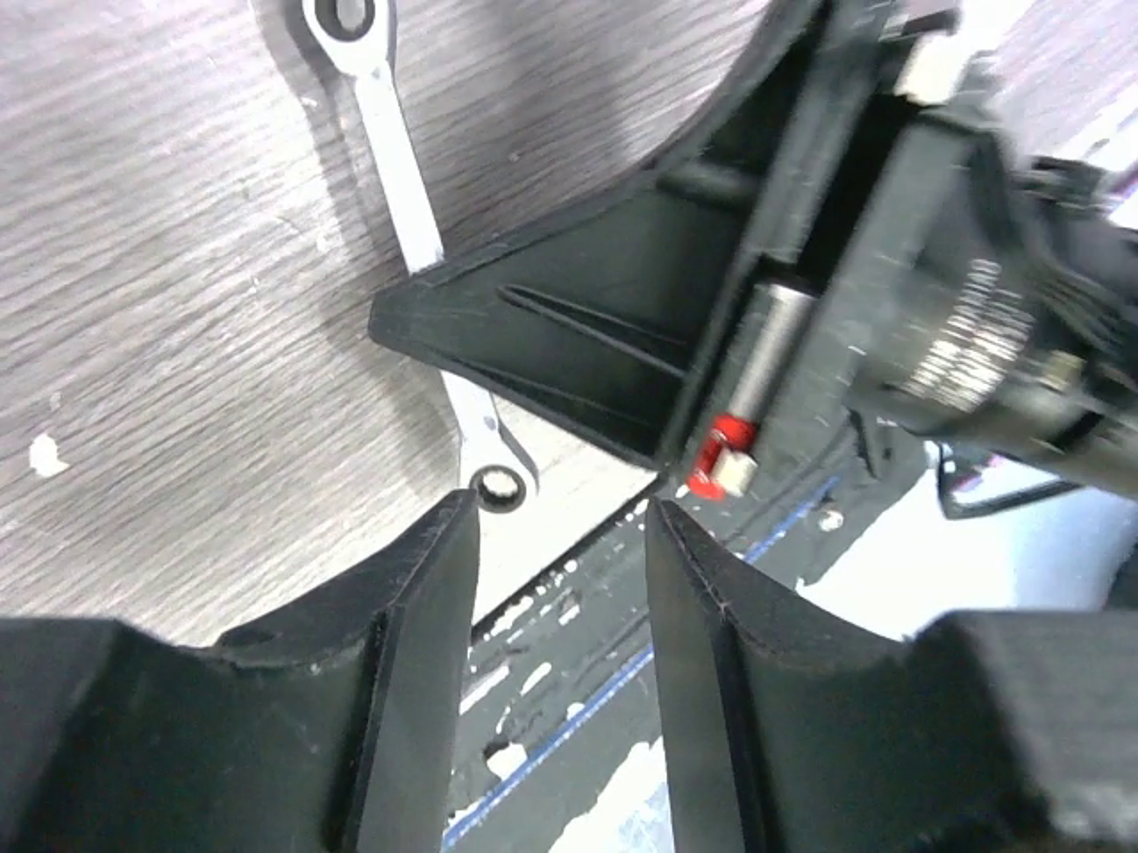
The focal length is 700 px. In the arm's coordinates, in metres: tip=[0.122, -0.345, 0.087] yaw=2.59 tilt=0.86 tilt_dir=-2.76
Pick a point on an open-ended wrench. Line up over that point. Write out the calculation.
Open-ended wrench: pixel (495, 466)
Where the gripper would land: (456, 456)
Gap right in the picture ≈ 0.010 m
Gap up in the picture ≈ -0.002 m
Picture right, in the arm's axes = (cos(yaw), sin(yaw)) = (cos(2.59), sin(2.59)) = (-0.852, 0.524)
Picture up, in the arm's axes = (-sin(yaw), cos(yaw)) = (-0.524, -0.852)
Move = gap right × picture right + gap up × picture up = 0.010 × (-0.852, 0.524) + (-0.002) × (-0.524, -0.852) = (-0.007, 0.007) m
New position = tip + move = (0.122, -0.345) + (-0.007, 0.007) = (0.115, -0.338) m
Length of the move = √((-0.007)² + 0.007²) = 0.010 m
Already lined up (within 0.02 m)? 0.010 < 0.02, so yes
